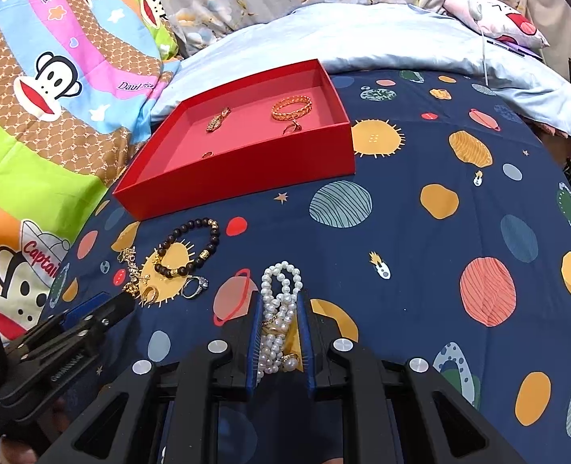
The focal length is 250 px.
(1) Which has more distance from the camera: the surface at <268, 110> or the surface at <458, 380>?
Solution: The surface at <268, 110>.
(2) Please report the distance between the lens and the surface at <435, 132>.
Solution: About 217 mm.
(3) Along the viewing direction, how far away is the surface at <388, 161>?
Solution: About 206 mm.
